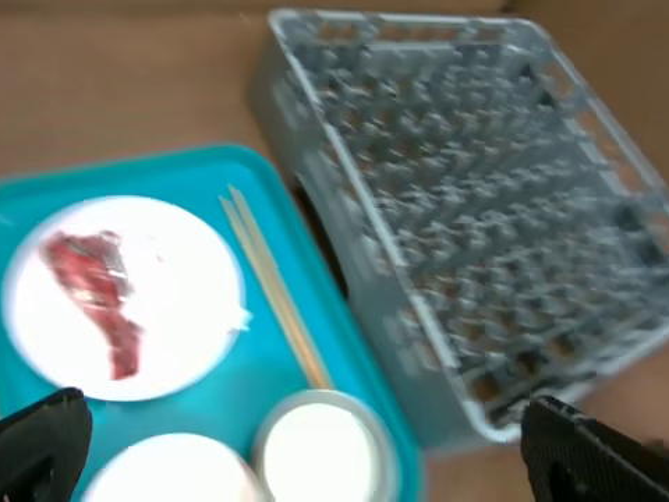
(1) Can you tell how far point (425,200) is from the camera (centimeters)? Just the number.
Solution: 56.4
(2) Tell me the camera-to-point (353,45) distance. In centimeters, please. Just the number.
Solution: 58.3
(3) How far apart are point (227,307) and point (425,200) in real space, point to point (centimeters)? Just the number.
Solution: 28.3
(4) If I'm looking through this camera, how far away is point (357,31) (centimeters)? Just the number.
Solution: 57.3
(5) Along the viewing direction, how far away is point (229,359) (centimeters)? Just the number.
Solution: 40.6
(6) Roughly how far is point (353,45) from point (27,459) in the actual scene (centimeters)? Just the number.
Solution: 59.7
